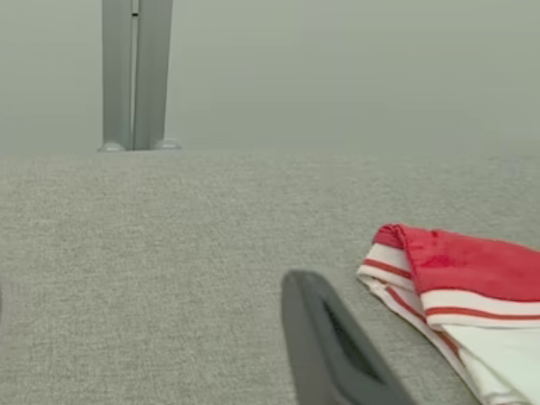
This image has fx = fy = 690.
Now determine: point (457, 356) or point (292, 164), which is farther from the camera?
point (292, 164)
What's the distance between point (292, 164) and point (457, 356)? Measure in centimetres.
roughly 21.4 centimeters
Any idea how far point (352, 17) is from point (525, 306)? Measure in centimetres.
roughly 57.7 centimeters
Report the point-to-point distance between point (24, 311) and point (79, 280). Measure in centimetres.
roughly 3.4 centimeters
